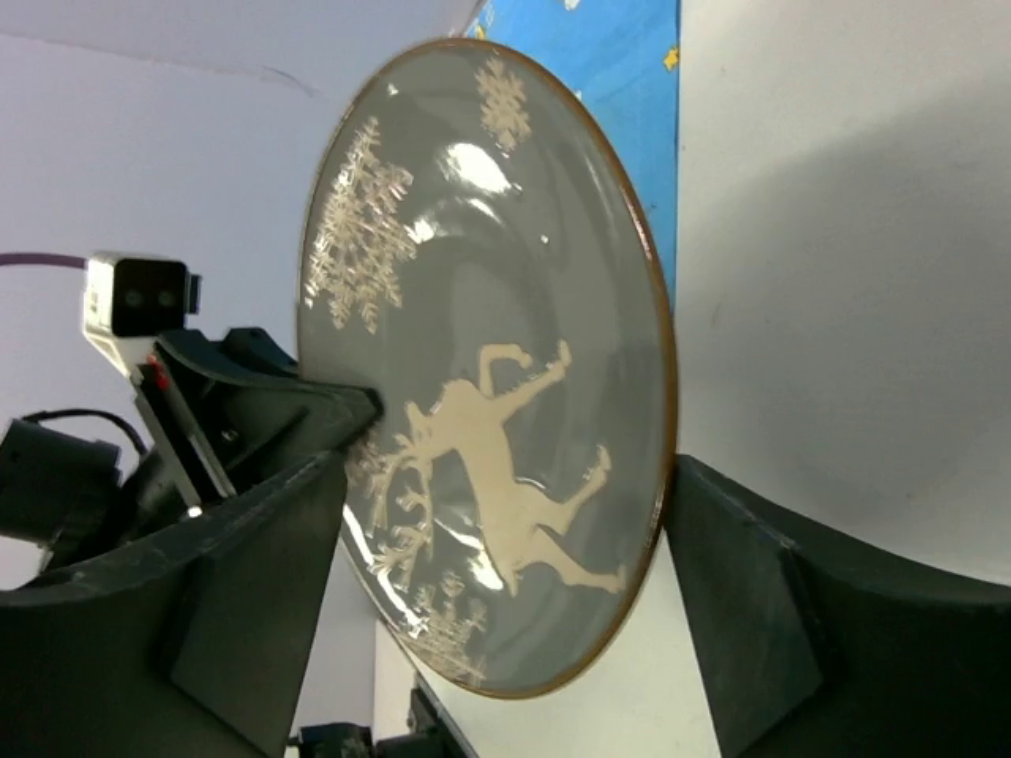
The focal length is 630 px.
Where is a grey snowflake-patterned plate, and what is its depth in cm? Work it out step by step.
Position in the image: (482, 283)
Opposite edges: (414, 49), (569, 677)
Span in the image = √((569 − 414)² + (677 − 49)²) = 647 px
Real span ≈ 19.4 cm
Distance from the camera = focal length × real span ÷ span in the image = 630 × 19.4 ÷ 647 = 18.9 cm
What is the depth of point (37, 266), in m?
0.721
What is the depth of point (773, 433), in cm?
26.6
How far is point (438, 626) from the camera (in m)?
0.221
